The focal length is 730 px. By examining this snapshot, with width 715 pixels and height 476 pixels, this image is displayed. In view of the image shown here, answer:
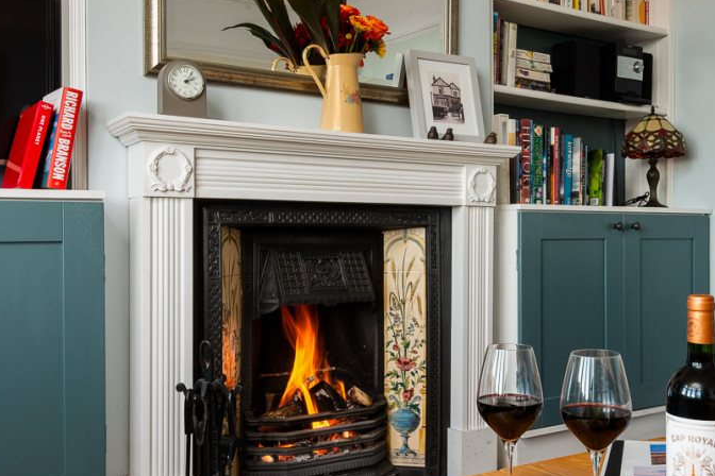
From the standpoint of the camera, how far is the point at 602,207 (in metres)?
2.87

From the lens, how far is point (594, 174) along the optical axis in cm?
333

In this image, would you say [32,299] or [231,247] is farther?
[231,247]

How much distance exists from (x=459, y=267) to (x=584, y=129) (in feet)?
4.65

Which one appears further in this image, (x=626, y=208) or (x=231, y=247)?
(x=626, y=208)

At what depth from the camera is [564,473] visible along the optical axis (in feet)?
3.69

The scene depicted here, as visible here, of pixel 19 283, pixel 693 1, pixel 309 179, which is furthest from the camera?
pixel 693 1

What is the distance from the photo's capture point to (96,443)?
6.41 ft

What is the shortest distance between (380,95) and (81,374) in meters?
1.35

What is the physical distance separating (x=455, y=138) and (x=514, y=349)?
185 cm

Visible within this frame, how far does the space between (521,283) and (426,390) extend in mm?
537

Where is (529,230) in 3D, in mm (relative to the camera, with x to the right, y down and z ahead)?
(649, -30, 2716)

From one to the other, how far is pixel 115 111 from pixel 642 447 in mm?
1696

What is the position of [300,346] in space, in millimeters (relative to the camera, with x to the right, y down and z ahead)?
(-198, 385, 2600)

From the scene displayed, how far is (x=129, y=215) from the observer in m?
2.15

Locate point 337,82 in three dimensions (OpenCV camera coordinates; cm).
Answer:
(-6, -50, 238)

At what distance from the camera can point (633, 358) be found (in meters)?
2.97

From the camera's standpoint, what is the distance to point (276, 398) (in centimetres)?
253

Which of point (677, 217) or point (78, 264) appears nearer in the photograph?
point (78, 264)

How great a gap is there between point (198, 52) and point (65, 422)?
1135mm

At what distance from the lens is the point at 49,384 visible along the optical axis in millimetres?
1900

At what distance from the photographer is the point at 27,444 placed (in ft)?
6.13

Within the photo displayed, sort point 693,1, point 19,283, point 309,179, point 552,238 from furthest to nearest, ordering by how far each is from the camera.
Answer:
point 693,1 → point 552,238 → point 309,179 → point 19,283
